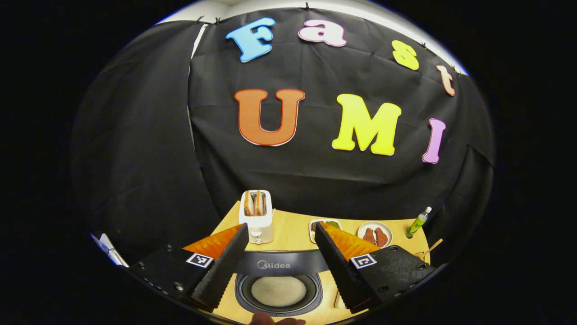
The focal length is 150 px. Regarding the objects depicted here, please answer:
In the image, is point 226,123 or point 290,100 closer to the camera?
point 290,100

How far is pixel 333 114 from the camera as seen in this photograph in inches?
21.27

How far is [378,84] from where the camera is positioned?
438mm

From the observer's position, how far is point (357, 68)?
0.424 m

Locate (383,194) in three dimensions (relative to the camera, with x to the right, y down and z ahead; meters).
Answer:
(0.515, 0.183, 0.641)

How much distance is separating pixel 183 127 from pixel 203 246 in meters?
0.698

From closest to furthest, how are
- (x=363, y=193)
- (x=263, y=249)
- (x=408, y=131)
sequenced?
(x=263, y=249) → (x=408, y=131) → (x=363, y=193)

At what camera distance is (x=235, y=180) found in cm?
73.4

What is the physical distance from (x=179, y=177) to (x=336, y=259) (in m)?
0.765

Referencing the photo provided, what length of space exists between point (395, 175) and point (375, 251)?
0.717 m

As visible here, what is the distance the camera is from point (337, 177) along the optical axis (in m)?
0.651

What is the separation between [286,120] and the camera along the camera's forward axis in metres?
0.578

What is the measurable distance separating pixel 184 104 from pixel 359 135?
83.7 centimetres

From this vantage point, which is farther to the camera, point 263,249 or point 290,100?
point 290,100

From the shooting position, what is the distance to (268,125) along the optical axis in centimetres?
59.6

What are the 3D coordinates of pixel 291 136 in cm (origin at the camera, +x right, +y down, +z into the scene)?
(1.6, -13.8, 60.5)

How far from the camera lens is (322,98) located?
1.701 ft

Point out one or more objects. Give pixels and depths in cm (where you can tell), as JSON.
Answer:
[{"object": "rice cooker", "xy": [278, 291]}, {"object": "green bottle", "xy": [417, 221]}, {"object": "raised lid", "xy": [280, 263]}, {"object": "white toaster", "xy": [256, 220], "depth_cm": 41.1}, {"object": "divided tray", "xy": [333, 225]}]
